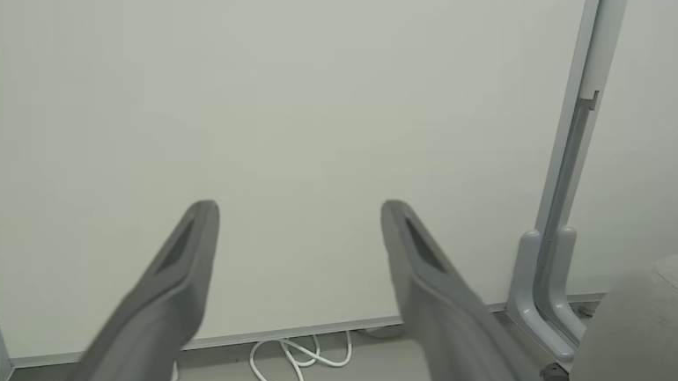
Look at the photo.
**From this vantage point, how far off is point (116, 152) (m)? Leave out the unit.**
0.602

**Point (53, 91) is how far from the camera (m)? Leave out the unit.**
0.552

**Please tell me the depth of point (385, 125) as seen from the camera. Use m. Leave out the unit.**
0.687

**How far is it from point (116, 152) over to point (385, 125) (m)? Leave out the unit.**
0.406

